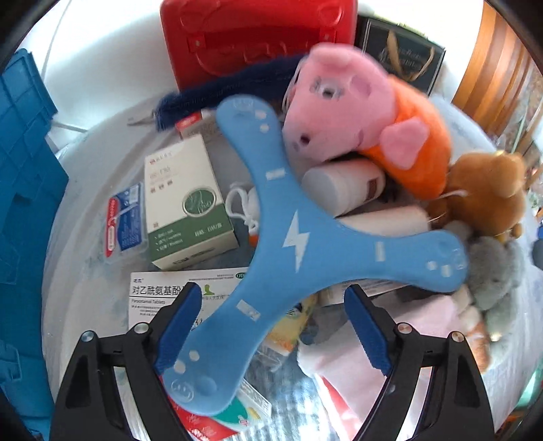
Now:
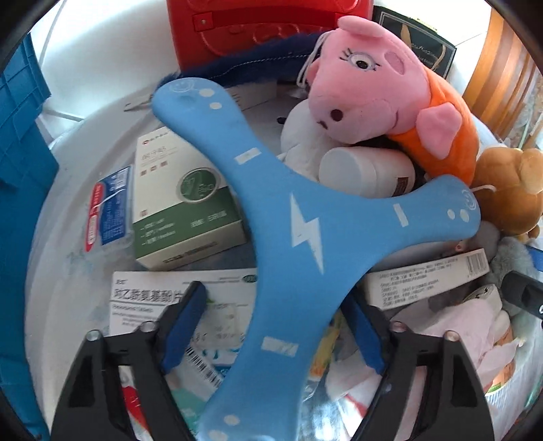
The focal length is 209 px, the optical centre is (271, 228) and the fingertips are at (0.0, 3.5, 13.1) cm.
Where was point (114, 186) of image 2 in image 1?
[128, 201]
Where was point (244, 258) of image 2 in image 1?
[237, 260]
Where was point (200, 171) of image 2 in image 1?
[200, 190]
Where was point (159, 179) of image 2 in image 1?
[166, 196]
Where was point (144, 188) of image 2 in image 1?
[154, 204]
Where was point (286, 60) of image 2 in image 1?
[273, 82]
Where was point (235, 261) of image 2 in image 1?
[229, 262]
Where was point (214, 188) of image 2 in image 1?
[212, 204]
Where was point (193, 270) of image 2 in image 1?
[197, 269]
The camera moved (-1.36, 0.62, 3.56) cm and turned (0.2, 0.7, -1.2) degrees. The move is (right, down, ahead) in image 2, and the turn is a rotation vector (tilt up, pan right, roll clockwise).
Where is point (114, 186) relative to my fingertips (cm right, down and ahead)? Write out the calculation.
In image 1: (128, 201)
Lens distortion: too large to triangulate
Depth ≈ 14.4 cm
Right of the camera ≈ -13.9 cm
Down from the camera ≈ -3.8 cm
Offset = (right, down, depth) − fingertips = (-13.9, -3.8, 14.4) − (0.0, 3.5, 13.1) = (-13.9, -7.3, 1.3) cm
Between the fingers? no
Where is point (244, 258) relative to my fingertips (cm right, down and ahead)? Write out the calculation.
In image 1: (237, 260)
Lens distortion: small
Corrected for the turn = (237, 260) rotated by (-0.2, -0.7, 1.2) degrees = (234, 260)
Disparity in x = 234 − 244 = -10 px
Pixels from centre = 234 − 271 = -37 px
Depth = (focal length × move right − pixels from centre × move ahead) ÷ disparity = (209 × (-1.36) − (-37) × 3.56) ÷ (-10) = (-284.24 − (-131.72)) ÷ (-10) = -152.52 ÷ (-10) = 15.3 cm
Right of the camera = (x − centre x) × depth ÷ focal length = (244 − 271) × 15.3 ÷ 209 = -2.0 cm
Down from the camera = (y − centre y) × depth ÷ focal length = (258 − 228) × 15.3 ÷ 209 = 2.2 cm
Offset = (right, down, depth) − fingertips = (-2.0, 2.2, 15.3) − (0.0, 3.5, 13.1) = (-2.0, -1.3, 2.2) cm
Between the fingers? no
